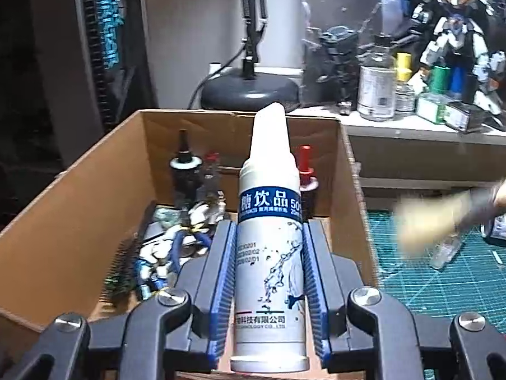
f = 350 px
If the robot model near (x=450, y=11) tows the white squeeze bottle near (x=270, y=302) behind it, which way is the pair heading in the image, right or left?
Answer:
Right
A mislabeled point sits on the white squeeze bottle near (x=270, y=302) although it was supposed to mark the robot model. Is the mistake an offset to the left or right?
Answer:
Left
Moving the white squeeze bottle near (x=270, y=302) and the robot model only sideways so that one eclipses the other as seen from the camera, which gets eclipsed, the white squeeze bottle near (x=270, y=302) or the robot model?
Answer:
The robot model
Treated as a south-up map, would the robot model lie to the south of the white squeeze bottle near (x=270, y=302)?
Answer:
Yes
